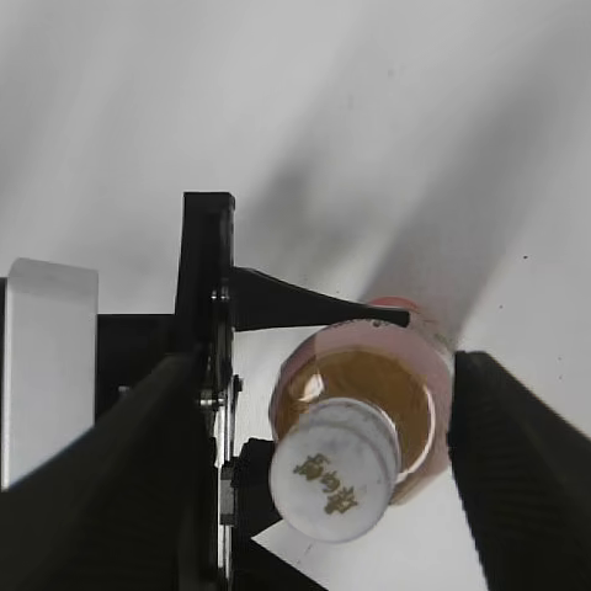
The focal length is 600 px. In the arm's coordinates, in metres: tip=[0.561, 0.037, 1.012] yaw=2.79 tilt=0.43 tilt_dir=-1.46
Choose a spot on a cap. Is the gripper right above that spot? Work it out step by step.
Cap: pixel (336, 480)
Spot straight below the gripper: (371, 336)
Gap right in the image: about -0.003 m
Gap up in the image: about -0.028 m
Image right, in the arm's axes = (cos(yaw), sin(yaw)) = (cos(2.79), sin(2.79)) = (-0.939, 0.344)
Image up, in the arm's axes = (-sin(yaw), cos(yaw)) = (-0.344, -0.939)
Move = gap right * image right + gap up * image up = -0.003 * (-0.939, 0.344) + (-0.028) * (-0.344, -0.939) = (0.012, 0.025) m
Goal = tip + move = (0.561, 0.037) + (0.012, 0.025) = (0.573, 0.062) m
Length of the move = sqrt(0.012^2 + 0.025^2) = 0.028 m
Lined up (within 0.02 m)? 0.028 >= 0.02, so no
